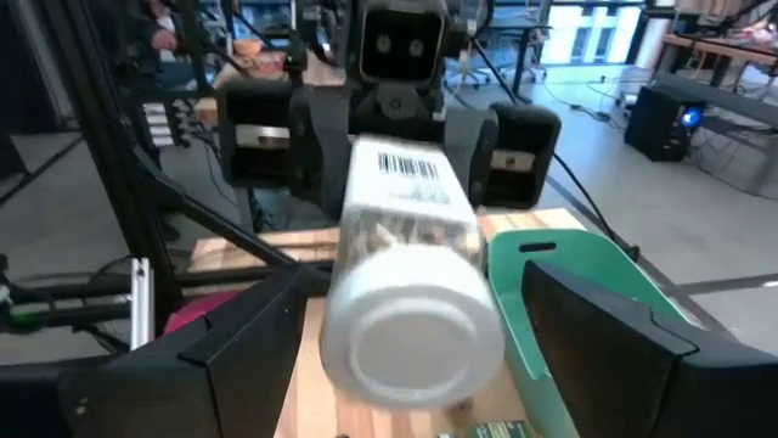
In which direction and by how much should the end effector translate sideways to align with the white cap at pixel (412,338)? Tell me briefly.
=> About 0.5 centimetres left.
How far is the white cap at pixel (412,338) from me, looking through this camera? Tell me briefly.
=> About 8.9 centimetres from the camera.
